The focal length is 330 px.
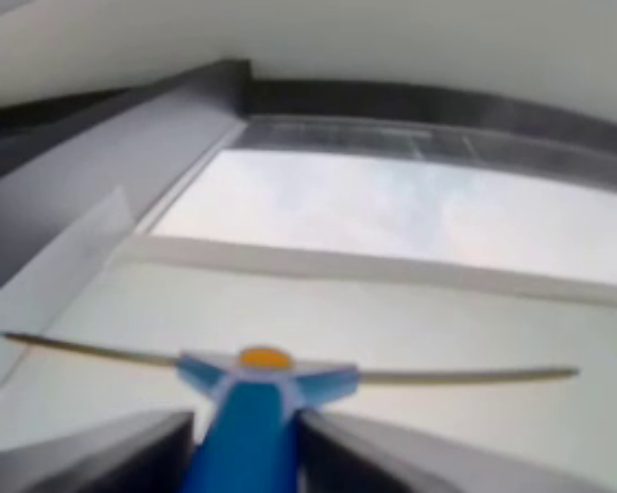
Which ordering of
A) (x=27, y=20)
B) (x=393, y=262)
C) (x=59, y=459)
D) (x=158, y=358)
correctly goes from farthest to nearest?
(x=27, y=20) → (x=393, y=262) → (x=158, y=358) → (x=59, y=459)

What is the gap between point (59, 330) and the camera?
200mm

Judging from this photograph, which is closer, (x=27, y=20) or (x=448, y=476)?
(x=448, y=476)

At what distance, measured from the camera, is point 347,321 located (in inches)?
9.24

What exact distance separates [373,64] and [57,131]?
65.3 cm

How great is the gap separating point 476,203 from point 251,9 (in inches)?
23.52

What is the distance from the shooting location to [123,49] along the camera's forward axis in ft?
2.209

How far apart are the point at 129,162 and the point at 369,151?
43.0 cm

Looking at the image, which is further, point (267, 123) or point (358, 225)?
point (267, 123)

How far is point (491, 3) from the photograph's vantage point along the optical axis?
56.9 cm

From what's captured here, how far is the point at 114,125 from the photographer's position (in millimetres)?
260

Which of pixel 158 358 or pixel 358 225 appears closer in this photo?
pixel 158 358

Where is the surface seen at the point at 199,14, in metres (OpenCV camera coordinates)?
(-0.227, -0.535, 0.628)

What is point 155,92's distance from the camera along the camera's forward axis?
13.71 inches

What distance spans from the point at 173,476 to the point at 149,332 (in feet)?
0.480

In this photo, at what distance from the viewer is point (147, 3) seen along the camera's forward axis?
23.94 inches

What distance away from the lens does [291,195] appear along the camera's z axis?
1.487ft

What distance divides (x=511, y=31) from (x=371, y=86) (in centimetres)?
33.1

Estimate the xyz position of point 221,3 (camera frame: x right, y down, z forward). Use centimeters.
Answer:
(-17.2, -54.4, 61.3)

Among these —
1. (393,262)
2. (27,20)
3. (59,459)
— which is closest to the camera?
(59,459)

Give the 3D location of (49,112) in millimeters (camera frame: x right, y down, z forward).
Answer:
(-753, -414, 743)

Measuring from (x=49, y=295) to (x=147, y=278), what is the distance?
83 millimetres

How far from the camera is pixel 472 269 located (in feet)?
0.929
